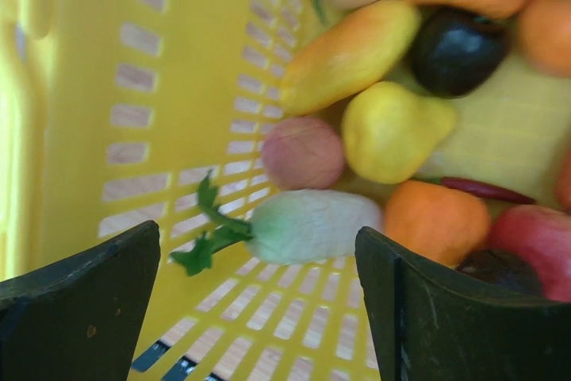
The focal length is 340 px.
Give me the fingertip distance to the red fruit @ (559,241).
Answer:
19.2 cm
